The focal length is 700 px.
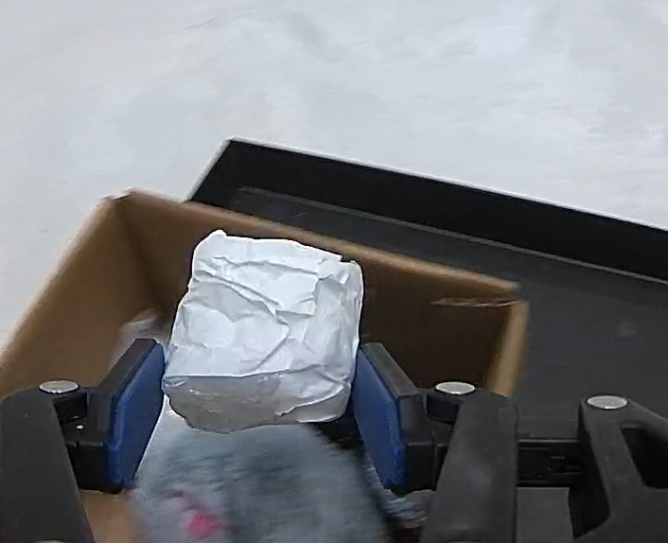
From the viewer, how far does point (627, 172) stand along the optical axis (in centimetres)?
39.5

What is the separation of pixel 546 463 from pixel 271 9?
489mm

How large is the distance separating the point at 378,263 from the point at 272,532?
93 mm

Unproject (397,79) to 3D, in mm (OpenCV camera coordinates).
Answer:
(44, -128, 460)

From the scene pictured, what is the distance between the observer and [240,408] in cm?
13.7

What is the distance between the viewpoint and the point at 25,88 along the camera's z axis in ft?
1.581

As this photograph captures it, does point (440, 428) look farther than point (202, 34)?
No

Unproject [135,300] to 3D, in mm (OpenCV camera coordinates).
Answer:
(-80, 13, 279)

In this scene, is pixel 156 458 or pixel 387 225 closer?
pixel 156 458

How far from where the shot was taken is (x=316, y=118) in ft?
1.444

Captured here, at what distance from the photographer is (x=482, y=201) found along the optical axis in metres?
0.343

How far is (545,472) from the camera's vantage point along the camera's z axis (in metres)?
0.093

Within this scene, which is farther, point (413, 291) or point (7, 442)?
point (413, 291)

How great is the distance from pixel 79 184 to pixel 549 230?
27.7 cm

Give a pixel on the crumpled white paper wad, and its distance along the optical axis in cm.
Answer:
[262, 342], 13.6 cm

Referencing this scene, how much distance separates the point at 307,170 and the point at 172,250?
0.394 feet

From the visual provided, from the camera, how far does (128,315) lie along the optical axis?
276 millimetres

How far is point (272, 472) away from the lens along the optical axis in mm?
217
